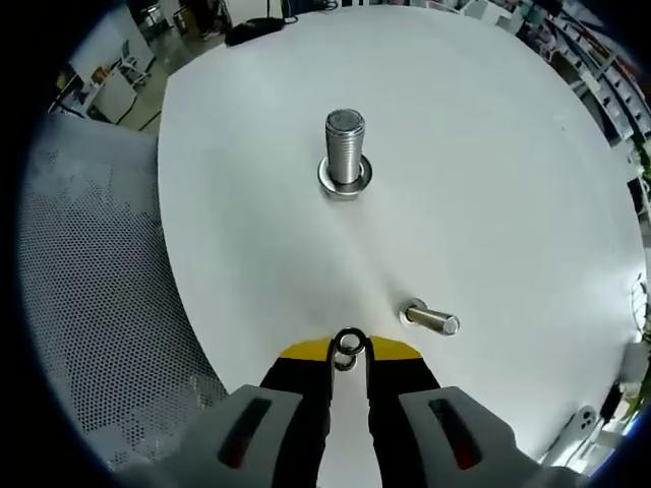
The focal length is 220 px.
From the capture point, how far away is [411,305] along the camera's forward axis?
0.137m

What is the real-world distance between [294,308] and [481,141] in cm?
23.2

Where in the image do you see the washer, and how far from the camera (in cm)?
[349,346], 12.5 cm

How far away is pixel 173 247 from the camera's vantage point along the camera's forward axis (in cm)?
15.0

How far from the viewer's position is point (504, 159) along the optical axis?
0.544 feet

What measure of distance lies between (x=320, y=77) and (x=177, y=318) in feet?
0.944

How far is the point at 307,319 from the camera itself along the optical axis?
139mm

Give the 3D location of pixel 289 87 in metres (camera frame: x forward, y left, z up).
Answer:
(0.183, 0.056, 0.169)

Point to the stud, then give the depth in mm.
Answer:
[344,153], 105 mm

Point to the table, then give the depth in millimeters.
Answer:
(488, 183), 159 millimeters

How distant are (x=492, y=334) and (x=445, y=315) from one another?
101 millimetres

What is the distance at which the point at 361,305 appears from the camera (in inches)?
5.55

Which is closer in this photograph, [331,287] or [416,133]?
[331,287]

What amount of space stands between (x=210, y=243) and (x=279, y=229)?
61 millimetres

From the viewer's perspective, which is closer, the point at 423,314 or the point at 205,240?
the point at 423,314

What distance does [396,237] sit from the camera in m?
0.150

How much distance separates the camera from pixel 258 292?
0.468 ft

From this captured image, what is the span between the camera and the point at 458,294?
141 mm

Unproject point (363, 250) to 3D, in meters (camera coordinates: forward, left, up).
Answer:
(0.148, -0.015, -0.004)

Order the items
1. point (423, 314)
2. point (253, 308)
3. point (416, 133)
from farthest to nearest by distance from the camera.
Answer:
point (416, 133) → point (253, 308) → point (423, 314)
